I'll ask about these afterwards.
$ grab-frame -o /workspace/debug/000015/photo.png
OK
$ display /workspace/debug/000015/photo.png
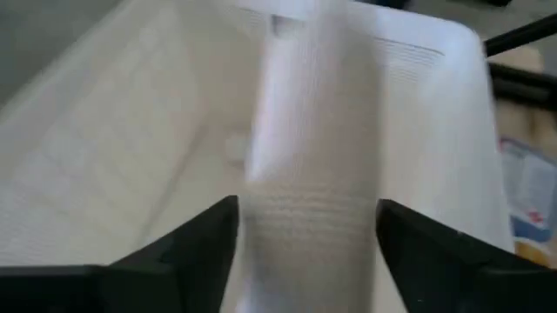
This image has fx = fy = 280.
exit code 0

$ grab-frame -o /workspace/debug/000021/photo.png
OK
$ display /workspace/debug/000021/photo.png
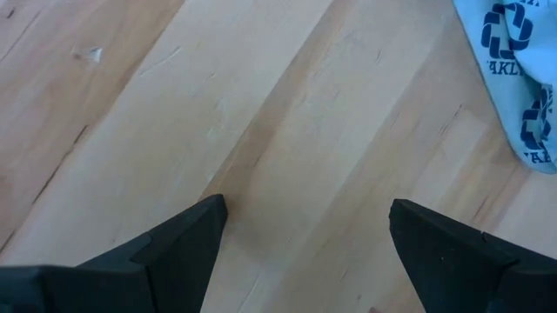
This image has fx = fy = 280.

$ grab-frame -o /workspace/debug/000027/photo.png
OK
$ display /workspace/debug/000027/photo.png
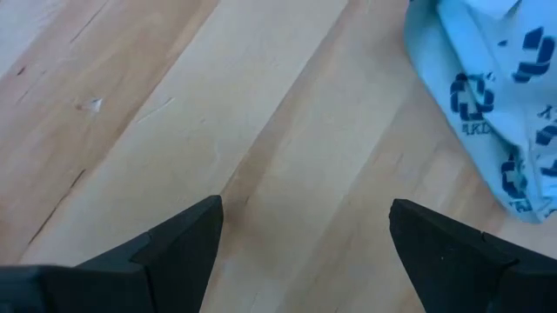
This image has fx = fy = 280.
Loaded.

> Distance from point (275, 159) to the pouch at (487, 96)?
Roughly 0.097 metres
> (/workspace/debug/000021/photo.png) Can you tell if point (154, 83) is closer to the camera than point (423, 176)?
Yes
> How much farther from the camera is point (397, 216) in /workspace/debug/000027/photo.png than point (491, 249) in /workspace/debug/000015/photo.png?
0.034 metres
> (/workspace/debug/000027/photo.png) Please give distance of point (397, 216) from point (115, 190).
Roughly 0.105 metres
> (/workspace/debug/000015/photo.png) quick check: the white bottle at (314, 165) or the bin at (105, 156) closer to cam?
The white bottle
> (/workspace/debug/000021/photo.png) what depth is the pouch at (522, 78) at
Roughly 0.123 metres
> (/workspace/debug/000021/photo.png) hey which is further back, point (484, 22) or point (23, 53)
Point (484, 22)
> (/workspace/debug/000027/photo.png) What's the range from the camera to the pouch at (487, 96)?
Roughly 0.122 metres
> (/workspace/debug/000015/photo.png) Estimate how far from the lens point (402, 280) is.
Roughly 0.085 metres
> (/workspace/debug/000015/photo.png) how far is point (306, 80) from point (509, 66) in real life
Roughly 0.591 metres
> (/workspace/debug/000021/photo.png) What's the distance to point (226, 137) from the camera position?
Roughly 0.108 metres
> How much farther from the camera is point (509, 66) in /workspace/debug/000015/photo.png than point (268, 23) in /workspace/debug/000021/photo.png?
0.414 metres
